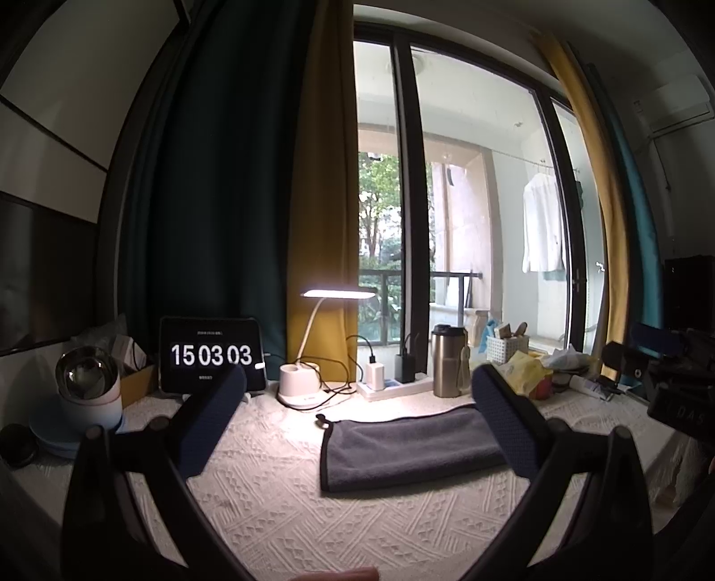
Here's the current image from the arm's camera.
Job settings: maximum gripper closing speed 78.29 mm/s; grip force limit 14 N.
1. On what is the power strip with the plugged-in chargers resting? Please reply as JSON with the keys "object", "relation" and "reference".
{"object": "power strip", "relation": "on", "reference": "table"}
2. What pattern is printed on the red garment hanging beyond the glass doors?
The hanging garment is white, not red.
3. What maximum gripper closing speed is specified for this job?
The maximum gripper closing speed is specified as 78.29 mm/s.
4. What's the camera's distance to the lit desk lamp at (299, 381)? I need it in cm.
The depth is 57 cm.
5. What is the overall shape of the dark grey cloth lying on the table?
Roughly rectangular
